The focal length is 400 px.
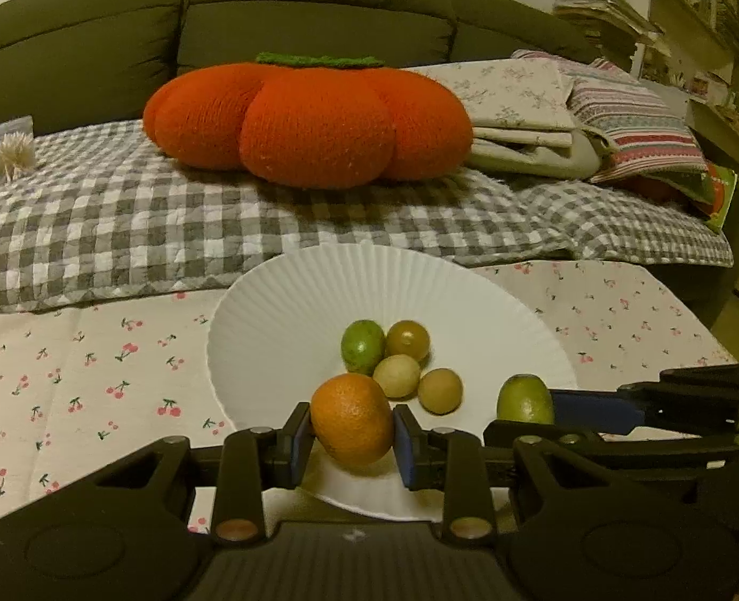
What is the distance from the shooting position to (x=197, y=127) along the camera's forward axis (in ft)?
0.942

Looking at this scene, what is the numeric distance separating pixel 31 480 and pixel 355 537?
0.685 feet

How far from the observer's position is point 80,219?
26.4cm

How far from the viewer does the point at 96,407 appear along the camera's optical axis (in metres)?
0.191

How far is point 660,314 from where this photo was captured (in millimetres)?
346

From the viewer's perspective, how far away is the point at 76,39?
509 mm

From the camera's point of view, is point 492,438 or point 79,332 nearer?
point 492,438

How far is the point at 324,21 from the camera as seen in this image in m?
0.667

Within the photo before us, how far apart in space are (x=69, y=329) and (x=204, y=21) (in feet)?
2.357

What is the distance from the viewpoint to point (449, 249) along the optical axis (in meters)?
0.350

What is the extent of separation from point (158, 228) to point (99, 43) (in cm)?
64.5

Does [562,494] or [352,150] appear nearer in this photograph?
[562,494]

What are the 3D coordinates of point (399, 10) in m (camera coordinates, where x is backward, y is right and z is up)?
(-0.695, 0.071, 0.631)

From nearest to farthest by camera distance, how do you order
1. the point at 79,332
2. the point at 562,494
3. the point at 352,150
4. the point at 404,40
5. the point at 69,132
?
the point at 562,494 < the point at 79,332 < the point at 352,150 < the point at 69,132 < the point at 404,40

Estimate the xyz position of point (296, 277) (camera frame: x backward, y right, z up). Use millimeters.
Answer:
(-260, -48, 15)

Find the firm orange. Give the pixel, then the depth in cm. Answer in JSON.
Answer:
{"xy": [352, 420], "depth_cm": 13.1}

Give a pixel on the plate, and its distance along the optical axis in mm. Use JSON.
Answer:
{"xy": [273, 302], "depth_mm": 238}

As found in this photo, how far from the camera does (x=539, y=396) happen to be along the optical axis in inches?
6.32

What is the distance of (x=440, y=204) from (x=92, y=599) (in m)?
0.390
